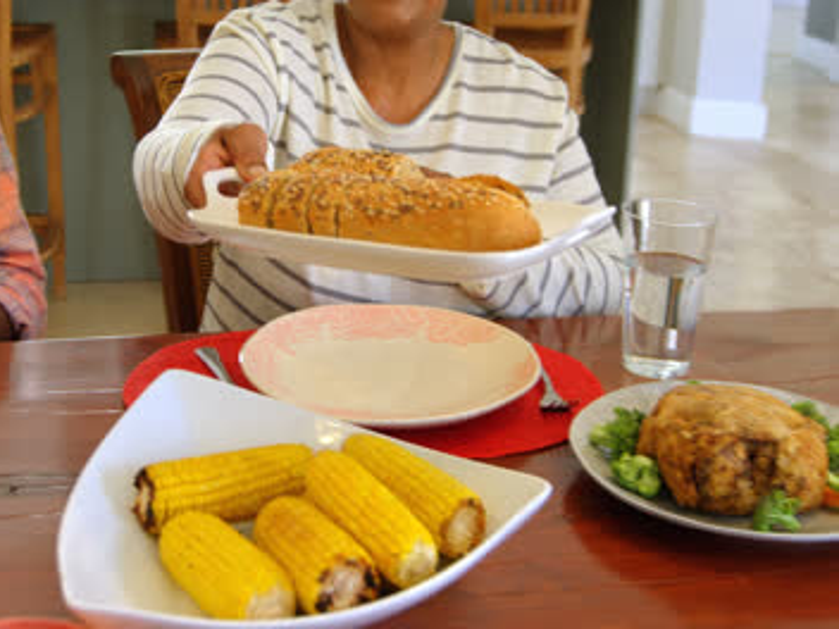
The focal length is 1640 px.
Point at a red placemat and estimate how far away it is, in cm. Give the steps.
Pixel: (456, 437)
Edge pixels: (141, 365), (570, 418)
Span in the image = √((570 − 141)² + (418 − 365)²) = 432 px
Actual span ≈ 33.4 cm
Distance from the camera = focal length × actual span ÷ span in the image = 1640 × 33.4 ÷ 432 = 126.8 cm
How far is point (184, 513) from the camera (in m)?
1.05
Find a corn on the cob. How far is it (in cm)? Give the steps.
Pixel: (218, 484)
Edge pixels: (134, 501), (311, 456)
Span in the image = √((311 − 134)² + (501 − 456)²) = 183 px
Actual span ≈ 11.9 cm
Distance from the camera = focal length × actual span ÷ span in the image = 1640 × 11.9 ÷ 183 = 106.6 cm
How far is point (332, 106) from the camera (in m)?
1.74
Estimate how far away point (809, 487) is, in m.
1.10
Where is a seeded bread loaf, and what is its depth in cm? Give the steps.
Pixel: (389, 203)
Edge pixels: (244, 189), (537, 222)
Span in the image = √((537 − 244)² + (222 − 189)²) = 295 px
Actual span ≈ 22.8 cm
Distance from the camera = focal length × actual span ÷ span in the image = 1640 × 22.8 ÷ 295 = 126.8 cm
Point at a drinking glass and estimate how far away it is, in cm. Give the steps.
Pixel: (663, 282)
Edge pixels: (654, 377), (670, 201)
Span in the image = √((670 − 654)² + (377 − 201)²) = 177 px
Actual span ≈ 15.1 cm
Distance from the camera = focal length × actual span ÷ span in the image = 1640 × 15.1 ÷ 177 = 139.9 cm
